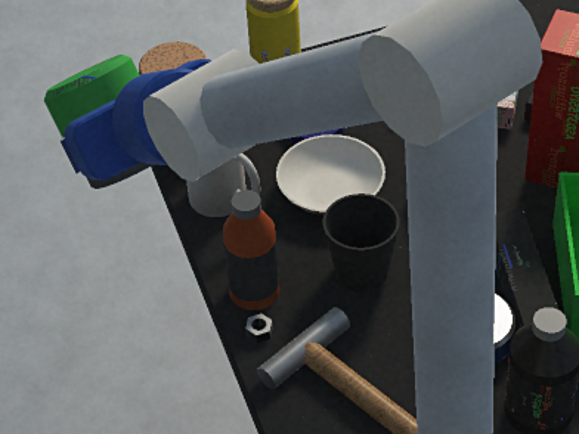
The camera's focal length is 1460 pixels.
Operator: The bottle @ (251, 253) from the box @ (570, 96), distance in feet?
Robot: About 1.3 feet, straight-line.
Operator: The point at (455, 11) from the nut @ (259, 322), distance in feet?
Robot: About 2.7 feet, straight-line.
Operator: The point at (347, 112) from the point at (269, 46), distance in feet?
Robot: About 3.0 feet, straight-line.
Operator: The point at (548, 127) from the point at (504, 148), distance in feet?
Robot: About 0.4 feet, straight-line.
Operator: The point at (460, 402) from the point at (538, 166), distance in feet?
Robot: About 2.5 feet, straight-line.
Operator: Does the point at (455, 11) lie farther from the camera than the bottle @ (251, 253)?
Robot: no
Operator: what depth is the box @ (570, 96) at
Measure in feet.
Robot: About 5.2 feet from the camera.
